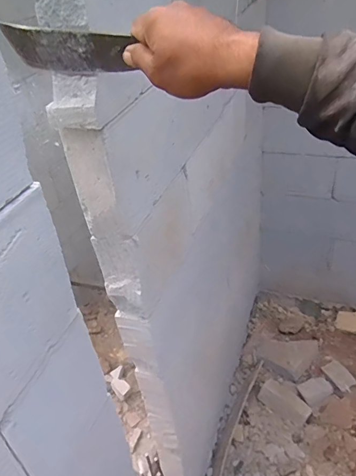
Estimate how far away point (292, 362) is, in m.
1.80
